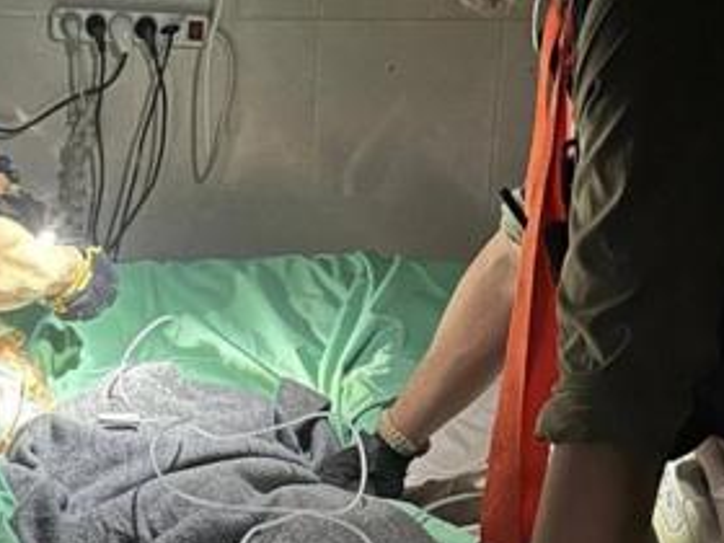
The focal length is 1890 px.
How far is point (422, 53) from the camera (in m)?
3.949
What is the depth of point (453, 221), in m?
4.076
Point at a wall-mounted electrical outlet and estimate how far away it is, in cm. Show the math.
Pixel: (130, 19)
Endpoints: (50, 19), (208, 24)
Apparent size = √((208 − 50)² + (24 − 19)²) = 158 px
True size ≈ 32.0 cm
Distance from the camera = focal length × true size ÷ apparent size = 1890 × 32.0 ÷ 158 = 382.8 cm
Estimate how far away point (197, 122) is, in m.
3.908
